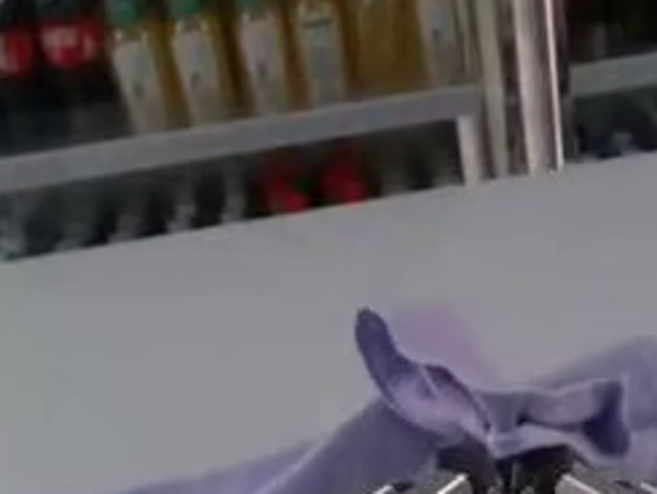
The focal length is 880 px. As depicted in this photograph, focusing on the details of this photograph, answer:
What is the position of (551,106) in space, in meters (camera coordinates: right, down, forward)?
(0.261, -0.164, 1.004)

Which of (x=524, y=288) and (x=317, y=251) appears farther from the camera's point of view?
(x=317, y=251)

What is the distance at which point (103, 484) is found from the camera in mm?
367

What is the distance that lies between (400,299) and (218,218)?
31.54 inches

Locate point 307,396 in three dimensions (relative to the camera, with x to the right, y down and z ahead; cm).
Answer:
(-0.8, 6.6, 39.9)

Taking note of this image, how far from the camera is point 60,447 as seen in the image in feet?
1.301

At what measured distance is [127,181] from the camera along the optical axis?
137.4 cm

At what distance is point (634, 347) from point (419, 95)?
74.1cm

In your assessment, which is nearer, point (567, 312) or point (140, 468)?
point (140, 468)

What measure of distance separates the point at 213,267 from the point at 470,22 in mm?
653

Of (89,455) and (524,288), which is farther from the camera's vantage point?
(524,288)

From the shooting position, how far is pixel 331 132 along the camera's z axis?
3.591ft

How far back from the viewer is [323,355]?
0.426 meters

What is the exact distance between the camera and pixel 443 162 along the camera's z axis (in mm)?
1289

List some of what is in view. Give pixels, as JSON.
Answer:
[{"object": "T-shirt", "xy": [475, 387]}]

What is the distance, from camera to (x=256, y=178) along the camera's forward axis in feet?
4.318

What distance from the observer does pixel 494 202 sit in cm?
55.3

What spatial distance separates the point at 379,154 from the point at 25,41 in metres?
0.507
